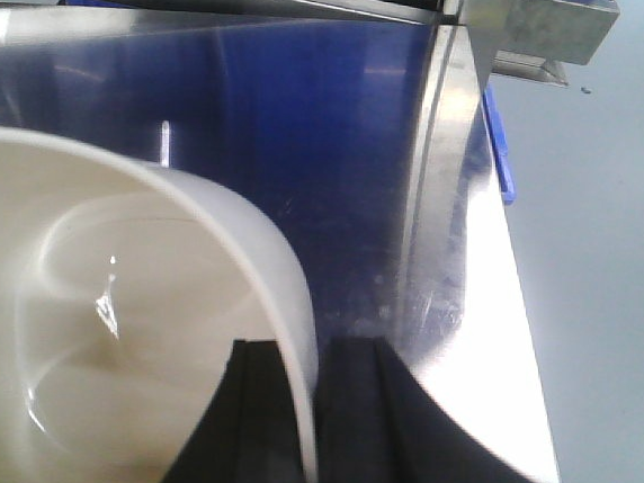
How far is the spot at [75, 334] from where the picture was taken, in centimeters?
16.3 cm
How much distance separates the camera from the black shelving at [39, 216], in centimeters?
not in this picture
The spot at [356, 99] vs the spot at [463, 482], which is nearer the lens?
the spot at [463, 482]
